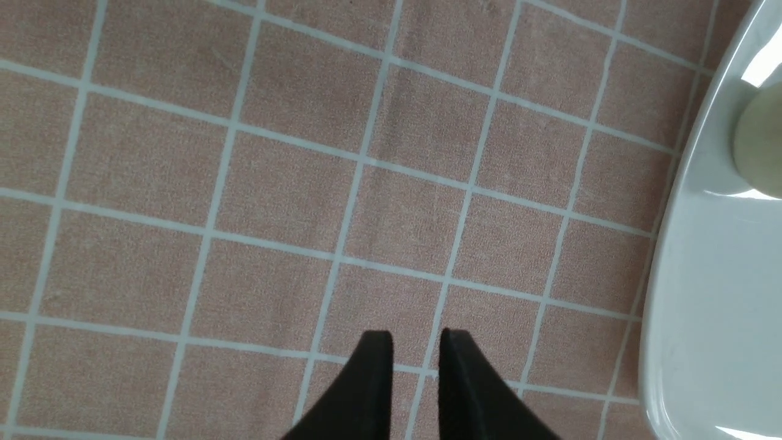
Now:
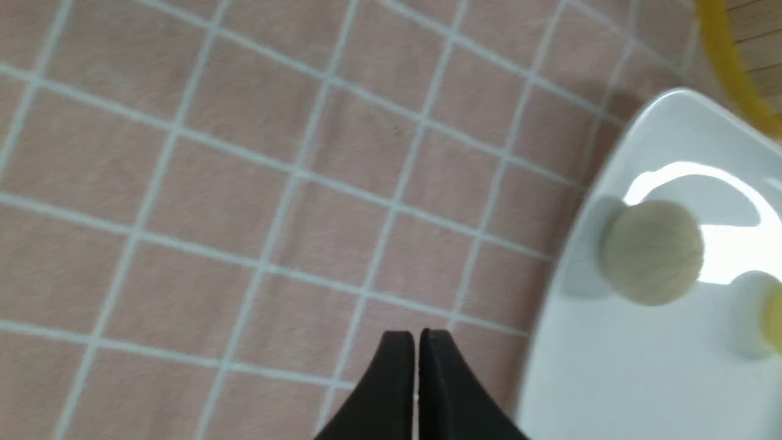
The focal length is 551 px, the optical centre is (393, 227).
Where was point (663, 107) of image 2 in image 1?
out of view
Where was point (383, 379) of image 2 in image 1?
on the gripper
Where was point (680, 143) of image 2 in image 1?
out of view
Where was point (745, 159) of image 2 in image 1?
out of view
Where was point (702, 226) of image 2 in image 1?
out of view
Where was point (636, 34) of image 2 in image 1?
out of view
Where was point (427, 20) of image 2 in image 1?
out of view
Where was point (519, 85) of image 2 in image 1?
out of view
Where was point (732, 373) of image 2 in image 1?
out of view
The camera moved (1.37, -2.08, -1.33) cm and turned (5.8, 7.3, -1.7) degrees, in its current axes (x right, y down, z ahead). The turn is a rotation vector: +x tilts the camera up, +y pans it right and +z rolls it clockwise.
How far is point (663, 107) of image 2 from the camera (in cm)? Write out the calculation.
Same point in image 1: out of view, so can't triangulate
Estimated depth ≈ 28.1 cm
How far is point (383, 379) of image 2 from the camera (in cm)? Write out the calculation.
Same point in image 1: it moves with the camera, so can't triangulate
Estimated depth ≈ 9.2 cm
